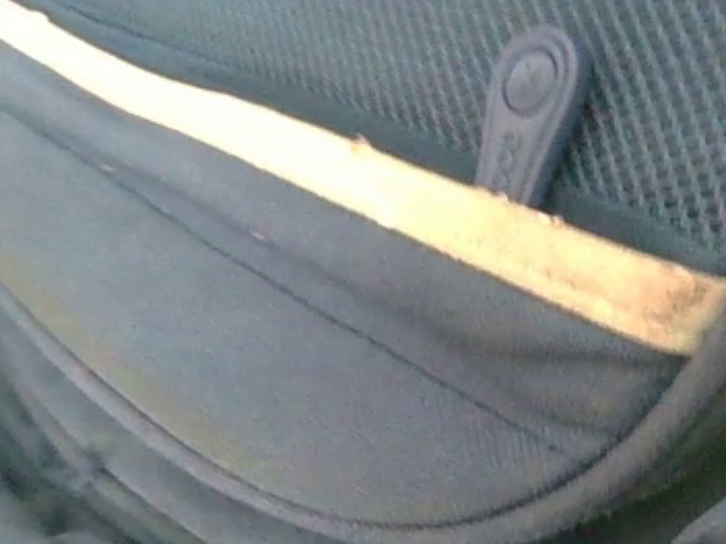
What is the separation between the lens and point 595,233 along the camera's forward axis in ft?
0.309

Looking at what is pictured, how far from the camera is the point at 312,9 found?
0.415 ft

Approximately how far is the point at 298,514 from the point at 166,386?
0.117ft

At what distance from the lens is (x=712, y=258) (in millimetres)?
87

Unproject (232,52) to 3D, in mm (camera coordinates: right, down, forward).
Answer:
(-21, -35, 137)

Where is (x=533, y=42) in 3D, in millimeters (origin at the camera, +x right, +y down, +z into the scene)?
(21, -28, 101)

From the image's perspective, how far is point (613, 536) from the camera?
0.342 ft

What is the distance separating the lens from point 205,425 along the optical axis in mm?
137

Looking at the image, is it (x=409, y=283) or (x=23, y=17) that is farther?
(x=23, y=17)

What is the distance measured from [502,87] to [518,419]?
0.042 m

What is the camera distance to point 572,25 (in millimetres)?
99

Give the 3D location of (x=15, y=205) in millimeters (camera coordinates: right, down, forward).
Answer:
(-72, -13, 176)

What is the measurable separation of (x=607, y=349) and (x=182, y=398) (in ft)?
0.254

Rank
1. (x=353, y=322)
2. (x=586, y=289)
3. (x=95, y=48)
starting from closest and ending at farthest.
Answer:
(x=586, y=289) < (x=353, y=322) < (x=95, y=48)

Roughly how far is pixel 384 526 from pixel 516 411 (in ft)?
0.088

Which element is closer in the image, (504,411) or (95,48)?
(504,411)

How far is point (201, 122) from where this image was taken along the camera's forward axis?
139 mm

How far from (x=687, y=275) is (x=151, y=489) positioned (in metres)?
0.109

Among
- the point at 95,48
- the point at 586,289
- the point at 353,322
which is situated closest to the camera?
the point at 586,289

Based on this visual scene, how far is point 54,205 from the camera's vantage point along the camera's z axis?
169mm

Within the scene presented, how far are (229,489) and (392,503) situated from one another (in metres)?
0.033

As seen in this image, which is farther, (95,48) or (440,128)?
(95,48)

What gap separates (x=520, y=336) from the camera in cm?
10.0
